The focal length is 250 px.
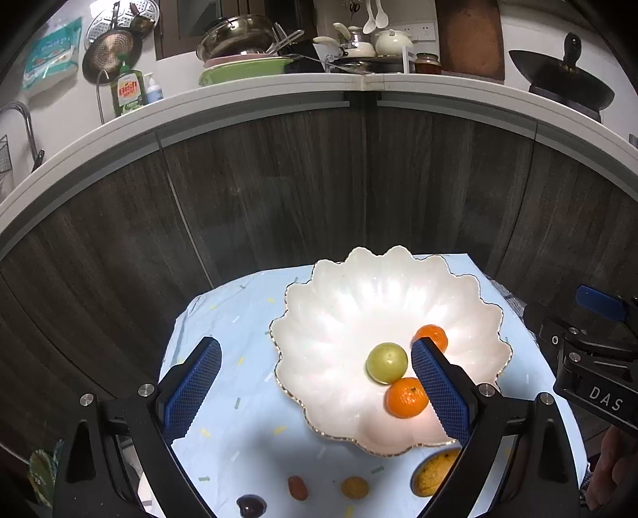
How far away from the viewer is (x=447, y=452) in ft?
0.565

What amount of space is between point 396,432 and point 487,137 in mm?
465

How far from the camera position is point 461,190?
15.96 inches

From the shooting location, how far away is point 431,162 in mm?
429

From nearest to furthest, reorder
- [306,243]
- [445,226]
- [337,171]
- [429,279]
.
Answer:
[429,279], [445,226], [337,171], [306,243]

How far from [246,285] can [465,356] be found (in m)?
0.368

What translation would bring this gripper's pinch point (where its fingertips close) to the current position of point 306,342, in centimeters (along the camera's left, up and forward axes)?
(1.2, -5.7, 17.5)

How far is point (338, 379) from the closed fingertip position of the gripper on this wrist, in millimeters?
177

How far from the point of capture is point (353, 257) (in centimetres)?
36.3

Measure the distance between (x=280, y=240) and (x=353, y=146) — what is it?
11.22 inches

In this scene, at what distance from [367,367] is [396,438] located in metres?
0.091

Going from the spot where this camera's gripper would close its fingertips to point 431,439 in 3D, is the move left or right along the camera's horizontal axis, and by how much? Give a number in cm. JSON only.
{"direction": "right", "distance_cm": 10.8}

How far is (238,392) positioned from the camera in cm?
27.3

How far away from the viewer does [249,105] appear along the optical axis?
13.45 inches

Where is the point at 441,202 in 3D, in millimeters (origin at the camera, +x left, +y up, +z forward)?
(-266, 143, 458)

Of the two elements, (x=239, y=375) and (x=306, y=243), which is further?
(x=306, y=243)

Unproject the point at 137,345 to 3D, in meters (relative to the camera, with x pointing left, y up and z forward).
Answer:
(0.385, -0.161, 0.407)

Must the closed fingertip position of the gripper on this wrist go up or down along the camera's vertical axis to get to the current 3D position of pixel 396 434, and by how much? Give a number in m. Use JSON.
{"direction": "down", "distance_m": 0.136}

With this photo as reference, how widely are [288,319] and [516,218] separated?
0.428 m

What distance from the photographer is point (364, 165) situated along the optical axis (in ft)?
1.896

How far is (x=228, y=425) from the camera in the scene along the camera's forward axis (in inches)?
9.34

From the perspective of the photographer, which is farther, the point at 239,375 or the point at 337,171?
the point at 337,171

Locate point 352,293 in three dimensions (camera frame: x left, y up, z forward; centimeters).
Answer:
(-5.3, -3.4, 36.0)

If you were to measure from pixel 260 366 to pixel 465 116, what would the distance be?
1.734ft

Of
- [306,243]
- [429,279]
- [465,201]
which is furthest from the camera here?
[306,243]

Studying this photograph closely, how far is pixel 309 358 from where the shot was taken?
0.289 meters

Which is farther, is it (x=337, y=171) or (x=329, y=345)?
(x=337, y=171)
